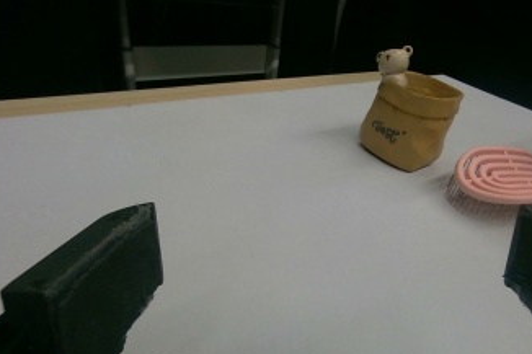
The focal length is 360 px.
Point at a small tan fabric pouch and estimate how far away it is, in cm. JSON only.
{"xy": [408, 119], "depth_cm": 32.4}
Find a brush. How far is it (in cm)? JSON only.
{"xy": [501, 178], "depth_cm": 30.5}
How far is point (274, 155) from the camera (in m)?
0.340
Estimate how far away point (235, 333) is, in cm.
18.1
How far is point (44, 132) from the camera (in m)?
0.310
